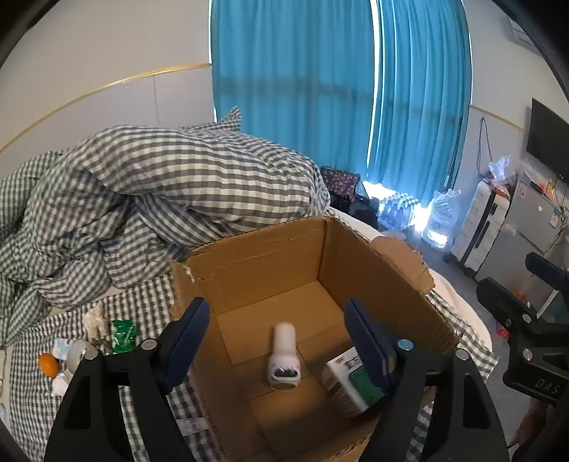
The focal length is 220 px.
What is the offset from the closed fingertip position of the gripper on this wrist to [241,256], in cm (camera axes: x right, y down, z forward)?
(-5.1, -1.5, 19.1)

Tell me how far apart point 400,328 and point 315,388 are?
14.6 centimetres

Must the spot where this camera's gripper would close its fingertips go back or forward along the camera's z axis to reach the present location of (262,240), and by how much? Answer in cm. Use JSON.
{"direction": "forward", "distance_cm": 19.2}

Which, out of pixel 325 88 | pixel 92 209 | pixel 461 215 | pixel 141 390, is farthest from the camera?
pixel 325 88

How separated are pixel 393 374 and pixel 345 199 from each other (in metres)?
1.713

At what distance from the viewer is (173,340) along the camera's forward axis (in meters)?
0.075

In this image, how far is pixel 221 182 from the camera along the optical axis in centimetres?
29.8

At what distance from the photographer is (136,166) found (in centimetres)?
27.2

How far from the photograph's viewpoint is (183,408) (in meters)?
0.238

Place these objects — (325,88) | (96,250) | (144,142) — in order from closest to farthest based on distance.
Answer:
(144,142), (96,250), (325,88)

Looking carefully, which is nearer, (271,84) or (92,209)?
(92,209)

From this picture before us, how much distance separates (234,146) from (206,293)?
0.810 ft

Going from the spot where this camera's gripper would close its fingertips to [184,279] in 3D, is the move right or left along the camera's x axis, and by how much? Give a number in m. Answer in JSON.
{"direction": "left", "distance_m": 0.121}

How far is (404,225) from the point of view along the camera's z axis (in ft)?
5.248

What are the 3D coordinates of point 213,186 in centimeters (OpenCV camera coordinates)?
(-8.7, -7.9, 29.1)

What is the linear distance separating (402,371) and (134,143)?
1.281 feet

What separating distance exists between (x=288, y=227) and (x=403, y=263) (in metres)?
0.173

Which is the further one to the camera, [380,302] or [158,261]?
[158,261]

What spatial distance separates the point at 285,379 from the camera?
0.238 m

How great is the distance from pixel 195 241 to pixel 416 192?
2138 millimetres

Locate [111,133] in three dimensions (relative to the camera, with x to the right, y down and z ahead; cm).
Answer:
(-28.0, -18.7, 25.9)

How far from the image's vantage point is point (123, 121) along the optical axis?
0.839m

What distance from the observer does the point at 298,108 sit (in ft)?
4.696

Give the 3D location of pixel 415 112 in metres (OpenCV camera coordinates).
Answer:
(1.274, -1.193, 1.434)

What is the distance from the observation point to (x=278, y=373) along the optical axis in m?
0.243

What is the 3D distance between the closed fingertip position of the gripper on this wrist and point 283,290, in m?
0.279

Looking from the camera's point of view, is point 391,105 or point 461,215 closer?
point 461,215
